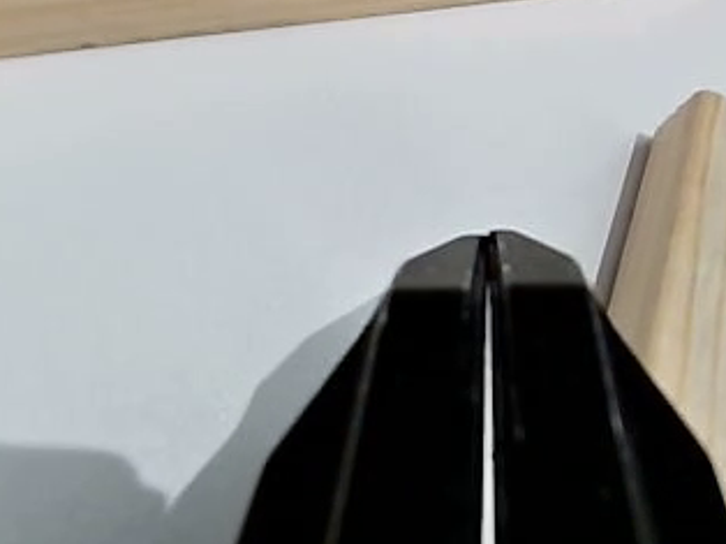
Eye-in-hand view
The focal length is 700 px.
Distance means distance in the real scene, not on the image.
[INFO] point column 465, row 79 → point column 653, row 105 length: 4.8cm
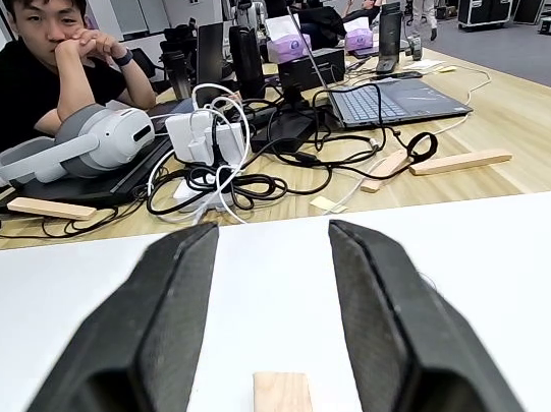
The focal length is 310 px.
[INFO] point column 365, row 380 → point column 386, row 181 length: 38.2cm
